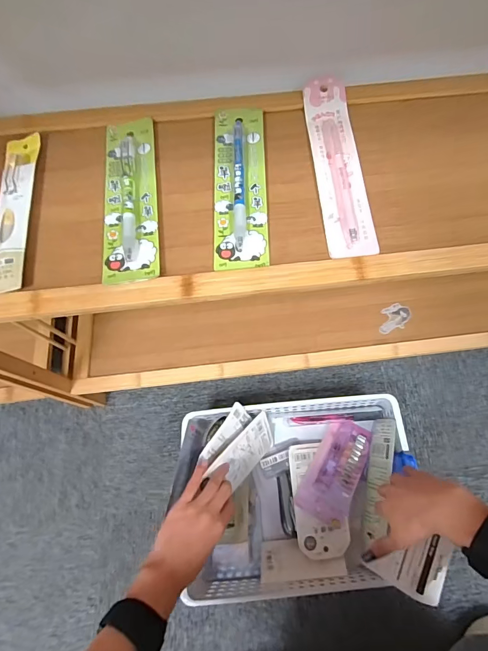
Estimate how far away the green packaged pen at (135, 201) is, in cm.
34.8
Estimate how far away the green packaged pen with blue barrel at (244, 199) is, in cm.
35.3
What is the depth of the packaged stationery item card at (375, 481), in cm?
57.8
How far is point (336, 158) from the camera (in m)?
0.352
